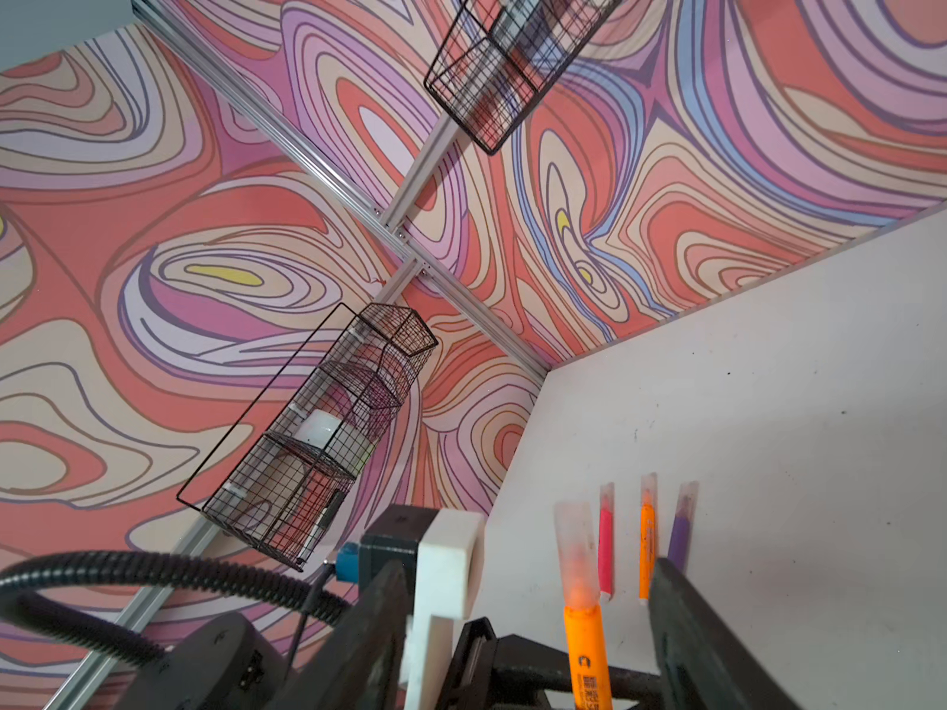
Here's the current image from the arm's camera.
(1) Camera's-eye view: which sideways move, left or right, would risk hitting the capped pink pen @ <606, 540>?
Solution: right
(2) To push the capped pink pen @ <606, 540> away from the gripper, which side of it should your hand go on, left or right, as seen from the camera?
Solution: left
